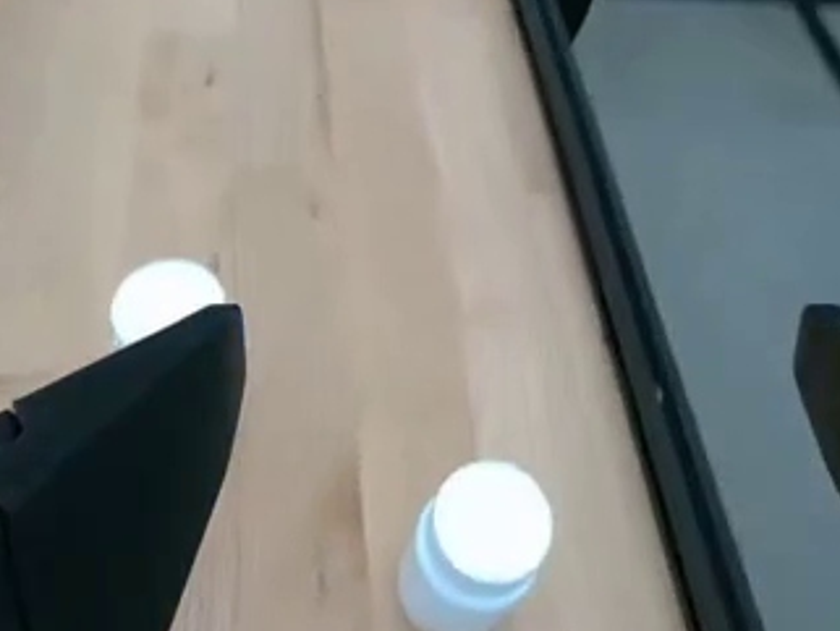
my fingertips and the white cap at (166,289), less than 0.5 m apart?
yes

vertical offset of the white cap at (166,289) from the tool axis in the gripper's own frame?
0.075 m down

